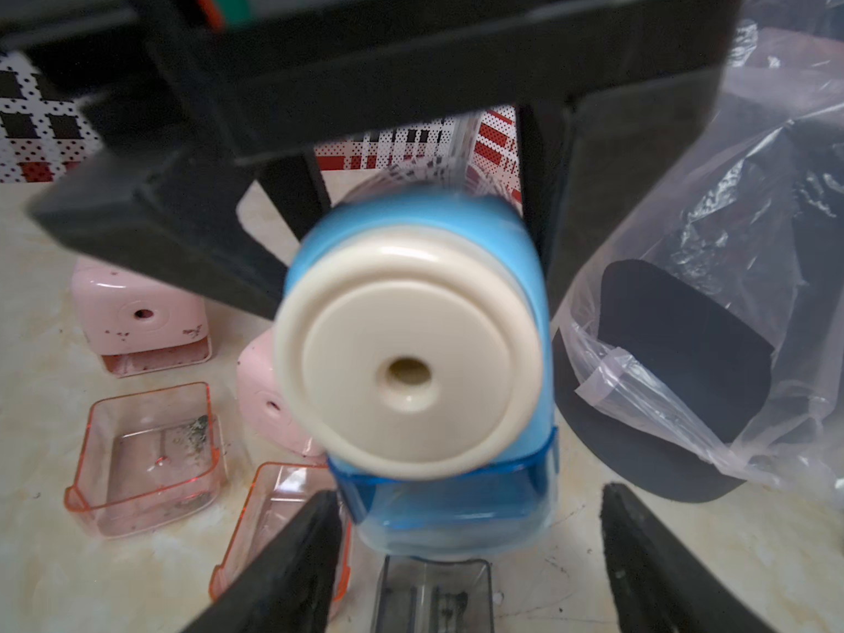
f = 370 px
Forward gap along the gripper's pointing direction between gripper tips and the pink sharpeners located at (140, 313)?
Options: 12 centimetres | 22 centimetres
12 centimetres
How would the gripper need to translate, in its own coordinates, for its tips to touch the blue sharpener located at (415, 353)?
Options: 1 centimetre to the left, 5 centimetres up, 1 centimetre back | 1 centimetre to the left, 5 centimetres down, 1 centimetre back
1 centimetre to the left, 5 centimetres up, 1 centimetre back
Is the pink sharpeners located at (140, 313) on the left or right of the gripper as seen in the photo?
Options: right | left
left
